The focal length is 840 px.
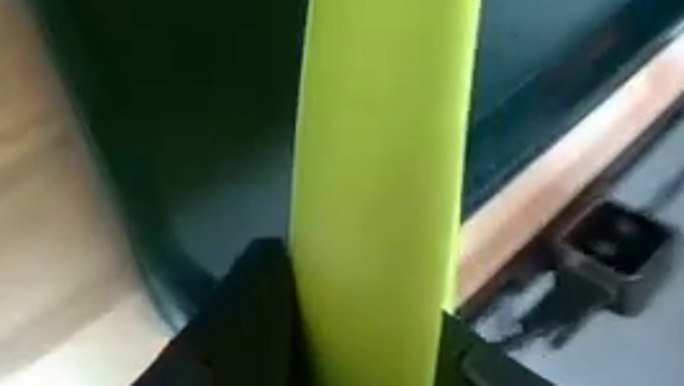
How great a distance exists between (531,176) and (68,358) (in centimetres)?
24.5

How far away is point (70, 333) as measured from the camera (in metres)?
0.255

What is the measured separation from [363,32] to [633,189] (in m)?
0.449

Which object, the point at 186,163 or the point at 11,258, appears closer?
the point at 11,258

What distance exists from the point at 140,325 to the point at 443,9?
0.730 ft

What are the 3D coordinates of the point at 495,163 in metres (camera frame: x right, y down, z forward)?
(0.061, -0.013, 0.356)

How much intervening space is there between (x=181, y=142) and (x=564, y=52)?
0.214 metres

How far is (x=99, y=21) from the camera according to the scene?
0.223 m

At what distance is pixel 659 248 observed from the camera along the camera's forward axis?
42.1 cm

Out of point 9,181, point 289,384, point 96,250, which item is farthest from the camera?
point 96,250

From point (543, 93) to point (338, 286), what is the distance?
320 millimetres

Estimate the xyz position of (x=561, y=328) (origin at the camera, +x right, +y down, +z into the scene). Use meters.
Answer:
(0.100, 0.062, 0.411)

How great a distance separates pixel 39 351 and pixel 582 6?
11.39 inches

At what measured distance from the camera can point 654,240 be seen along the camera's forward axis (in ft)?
1.393

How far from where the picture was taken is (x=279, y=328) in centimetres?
7.8

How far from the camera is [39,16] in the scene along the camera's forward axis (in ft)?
0.659

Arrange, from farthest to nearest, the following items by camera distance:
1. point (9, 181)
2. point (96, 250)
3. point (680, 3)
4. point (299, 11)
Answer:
point (680, 3) > point (299, 11) > point (96, 250) > point (9, 181)

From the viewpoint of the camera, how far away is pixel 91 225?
0.246 metres

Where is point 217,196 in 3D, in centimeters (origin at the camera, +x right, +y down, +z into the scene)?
(-4.1, 0.1, 27.1)

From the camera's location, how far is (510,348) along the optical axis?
412mm

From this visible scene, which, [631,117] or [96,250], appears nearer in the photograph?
[96,250]

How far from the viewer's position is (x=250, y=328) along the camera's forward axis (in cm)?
7.8

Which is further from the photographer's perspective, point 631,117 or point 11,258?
point 631,117
